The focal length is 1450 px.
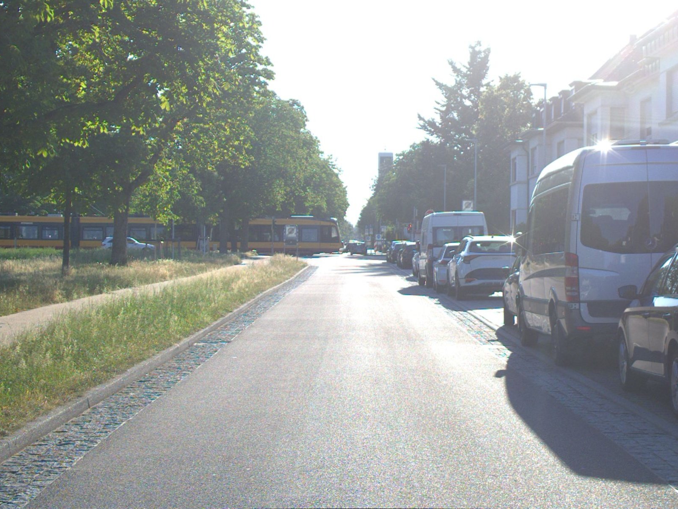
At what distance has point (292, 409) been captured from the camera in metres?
12.6

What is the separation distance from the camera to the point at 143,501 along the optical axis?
823 cm

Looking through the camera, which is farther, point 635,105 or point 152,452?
point 635,105

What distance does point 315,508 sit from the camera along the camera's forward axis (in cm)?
797

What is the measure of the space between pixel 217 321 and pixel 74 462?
1490 centimetres

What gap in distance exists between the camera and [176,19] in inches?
1144

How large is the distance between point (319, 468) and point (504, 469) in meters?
1.20

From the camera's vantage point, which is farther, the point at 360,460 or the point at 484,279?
the point at 484,279

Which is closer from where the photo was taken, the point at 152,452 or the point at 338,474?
the point at 338,474

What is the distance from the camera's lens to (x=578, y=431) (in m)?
11.5

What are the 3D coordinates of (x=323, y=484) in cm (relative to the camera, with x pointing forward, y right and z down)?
(867, -10, 136)

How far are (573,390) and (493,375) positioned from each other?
1.52m

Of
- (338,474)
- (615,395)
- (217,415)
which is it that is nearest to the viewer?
(338,474)

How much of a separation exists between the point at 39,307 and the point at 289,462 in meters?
18.6

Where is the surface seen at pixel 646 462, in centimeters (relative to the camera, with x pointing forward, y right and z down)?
(993, 211, 141)

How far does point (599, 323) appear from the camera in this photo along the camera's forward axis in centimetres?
1666

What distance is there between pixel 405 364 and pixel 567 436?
6.58 m

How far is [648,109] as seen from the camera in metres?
51.4

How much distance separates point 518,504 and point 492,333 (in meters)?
16.4

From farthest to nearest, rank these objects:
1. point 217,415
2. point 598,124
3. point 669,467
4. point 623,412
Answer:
1. point 598,124
2. point 623,412
3. point 217,415
4. point 669,467

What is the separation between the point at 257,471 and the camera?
921cm

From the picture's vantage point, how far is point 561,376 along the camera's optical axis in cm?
1667

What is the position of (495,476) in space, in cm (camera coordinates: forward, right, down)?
(904, 97, 137)
